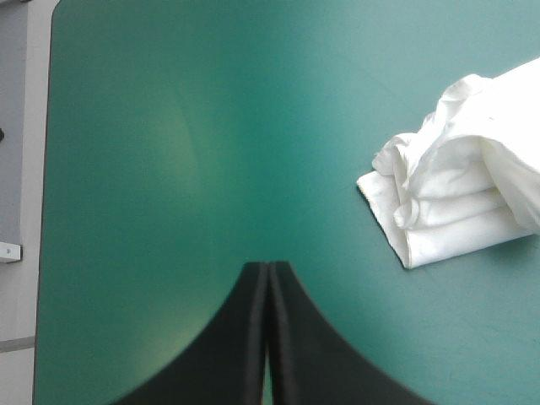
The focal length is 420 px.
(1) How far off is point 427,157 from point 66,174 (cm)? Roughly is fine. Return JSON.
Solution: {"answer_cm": 39}
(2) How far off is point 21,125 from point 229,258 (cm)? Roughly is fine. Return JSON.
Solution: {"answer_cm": 151}
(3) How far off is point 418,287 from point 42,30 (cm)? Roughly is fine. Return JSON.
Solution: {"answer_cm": 184}
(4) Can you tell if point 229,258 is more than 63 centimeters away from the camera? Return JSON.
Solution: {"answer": false}
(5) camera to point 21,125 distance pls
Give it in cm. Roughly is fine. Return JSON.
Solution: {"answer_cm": 160}
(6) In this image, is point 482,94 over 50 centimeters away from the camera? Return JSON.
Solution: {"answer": false}
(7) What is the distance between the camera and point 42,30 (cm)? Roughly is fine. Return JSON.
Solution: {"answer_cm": 171}
